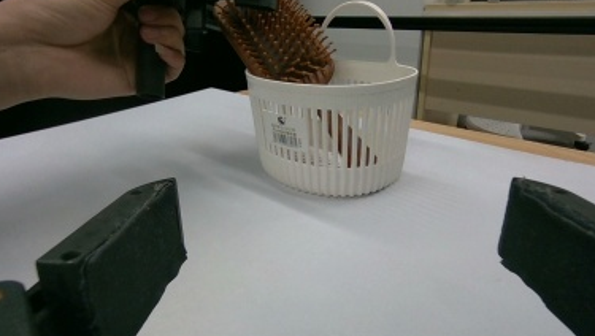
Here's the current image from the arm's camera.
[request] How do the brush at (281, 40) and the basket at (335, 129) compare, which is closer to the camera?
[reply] the basket
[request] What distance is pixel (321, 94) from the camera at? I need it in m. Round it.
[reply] about 0.26 metres
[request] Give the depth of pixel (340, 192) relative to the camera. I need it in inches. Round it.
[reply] about 12 inches
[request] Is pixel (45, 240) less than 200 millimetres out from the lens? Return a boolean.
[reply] false
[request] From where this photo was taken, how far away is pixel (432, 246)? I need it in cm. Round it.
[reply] about 24 centimetres
